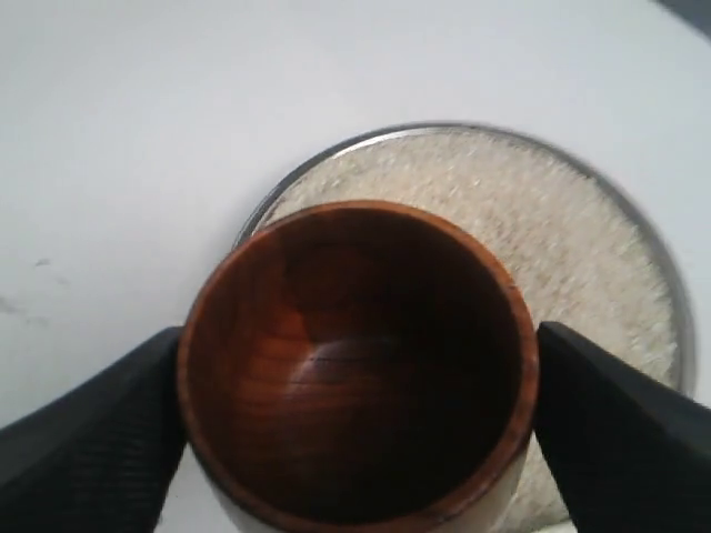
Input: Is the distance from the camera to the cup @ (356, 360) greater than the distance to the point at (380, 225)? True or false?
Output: True.
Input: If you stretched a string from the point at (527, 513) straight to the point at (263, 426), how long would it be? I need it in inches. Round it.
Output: Roughly 6 inches.
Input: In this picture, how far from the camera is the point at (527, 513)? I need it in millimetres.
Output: Roughly 223 millimetres.
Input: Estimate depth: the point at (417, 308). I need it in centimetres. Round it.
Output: Roughly 14 centimetres.
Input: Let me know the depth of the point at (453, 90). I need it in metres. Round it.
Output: Roughly 0.41 metres.
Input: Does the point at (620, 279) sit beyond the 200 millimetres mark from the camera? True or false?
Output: True.
